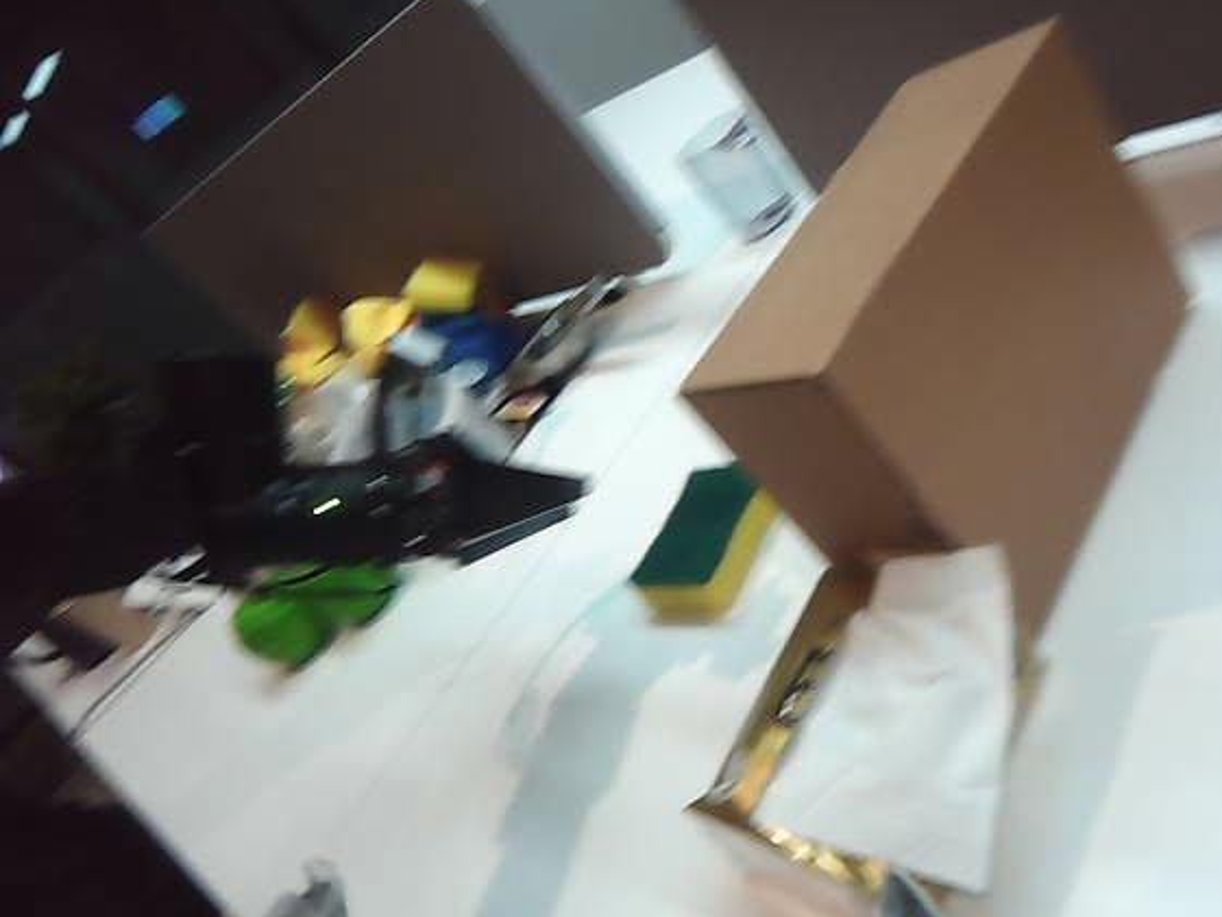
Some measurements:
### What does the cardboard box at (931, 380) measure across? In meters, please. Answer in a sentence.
The physical width of the cardboard box at (931, 380) comes out to 0.185 meters.

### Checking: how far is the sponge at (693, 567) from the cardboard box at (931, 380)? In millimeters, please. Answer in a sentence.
As the crow flies, the sponge at (693, 567) to the cardboard box at (931, 380) is 242 millimeters.

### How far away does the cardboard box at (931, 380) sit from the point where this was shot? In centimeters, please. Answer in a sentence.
The range from the camera to the cardboard box at (931, 380) is 39.0 centimeters.

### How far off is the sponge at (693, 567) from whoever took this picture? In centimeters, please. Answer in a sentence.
Relative to the camera, the sponge at (693, 567) sits at a depth of 59.4 centimeters.

